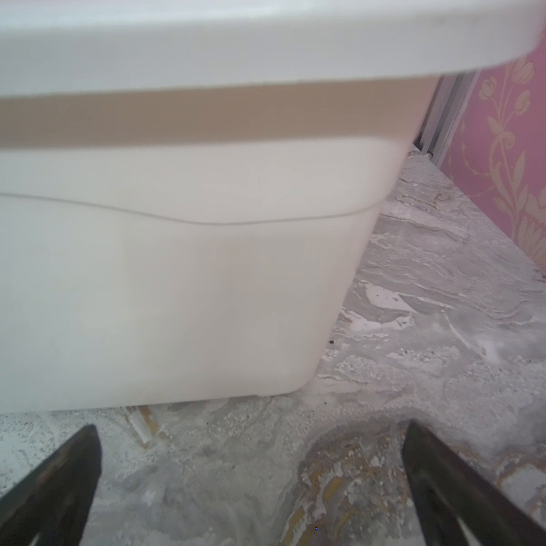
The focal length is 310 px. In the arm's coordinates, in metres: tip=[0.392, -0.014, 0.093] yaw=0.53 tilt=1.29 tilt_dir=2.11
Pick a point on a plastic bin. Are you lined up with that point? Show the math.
Plastic bin: pixel (103, 183)
Where the gripper would land, going straight down: (251, 508)
Gap right in the image ~ -0.031 m
Gap up in the image ~ 0.030 m
Image right, in the arm's axes = (cos(yaw), sin(yaw)) = (cos(0.53), sin(0.53)) = (0.863, 0.506)
Image up, in the arm's axes = (-sin(yaw), cos(yaw)) = (-0.506, 0.863)
Move = gap right * image right + gap up * image up = -0.031 * (0.863, 0.506) + 0.030 * (-0.506, 0.863) = (-0.042, 0.010) m
Target = tip + move = (0.392, -0.014) + (-0.042, 0.010) = (0.350, -0.004) m
Distance to move = sqrt((-0.042)**2 + 0.010**2) = 0.043 m
Lined up (within 0.02 m)? 0.043 >= 0.02, so no
